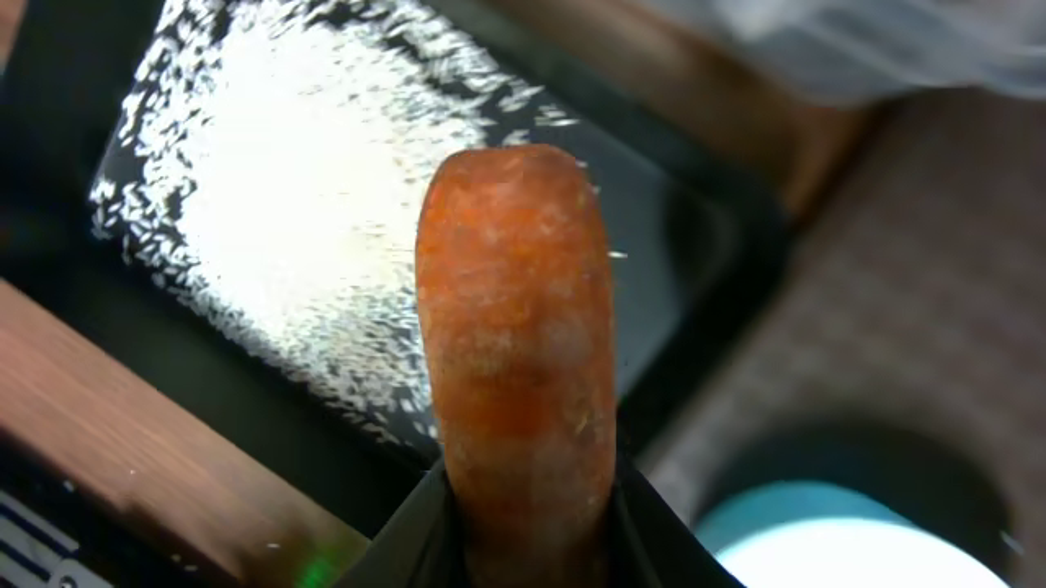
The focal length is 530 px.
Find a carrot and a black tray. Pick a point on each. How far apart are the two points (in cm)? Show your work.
Carrot: pixel (514, 263), depth ≈ 6.6 cm
Black tray: pixel (692, 214), depth ≈ 20.2 cm
Gap in the image plane ≈ 7.0 cm
Depth gap = 20.2 - 6.6 = 13.6 cm
Total distance = √(gap in the image plane² + depth gap²) = √(7.0² + 13.6²) = 15.3 cm
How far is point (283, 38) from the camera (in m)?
0.214
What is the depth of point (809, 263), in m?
0.198
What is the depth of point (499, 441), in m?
0.071
